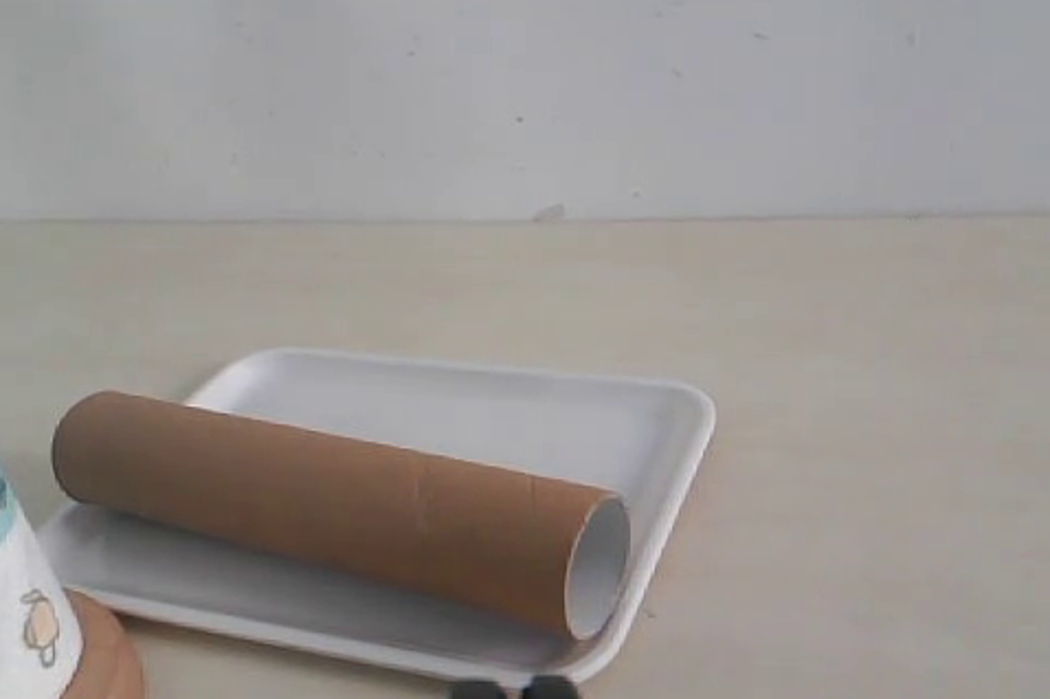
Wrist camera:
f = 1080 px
- Would the brown cardboard tube be too wide for fingers opened to 11 cm?
A. Yes B. No
- B
- If the brown cardboard tube at (512, 544) marks the destination, how far should the white tray at (620, 434) travel left/right, up/down and forward/back as the camera sees it?
A. left 4.8 cm, up 4.0 cm and back 13.6 cm B. right 4.8 cm, down 4.0 cm and back 13.6 cm C. left 4.8 cm, down 4.0 cm and back 13.6 cm D. right 4.8 cm, up 4.0 cm and back 13.6 cm
- C
